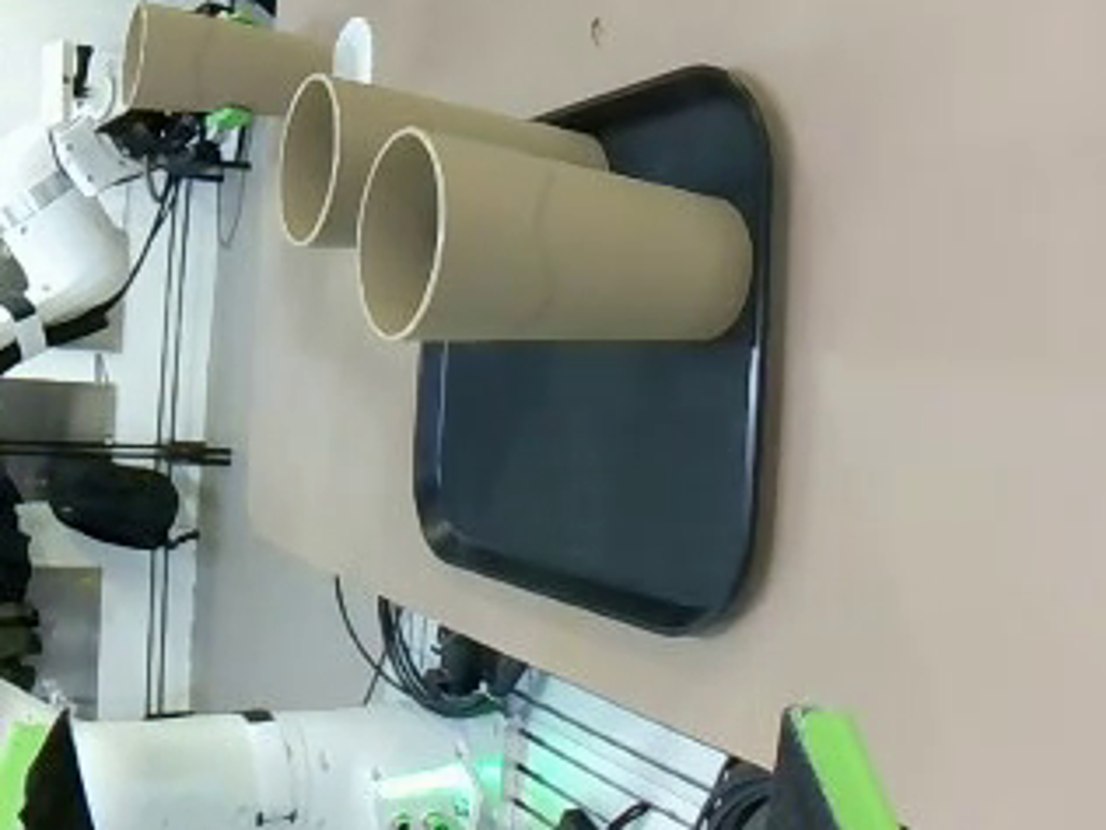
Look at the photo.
With the gripper opened to 3 centimetres, will the cup at x=488, y=246 fit between the fingers?
A) Yes
B) No
B) No

If you measured the cup at x=488, y=246 with a tape, what would you get along its longest side?
A) 11.4 centimetres
B) 17.0 centimetres
B) 17.0 centimetres

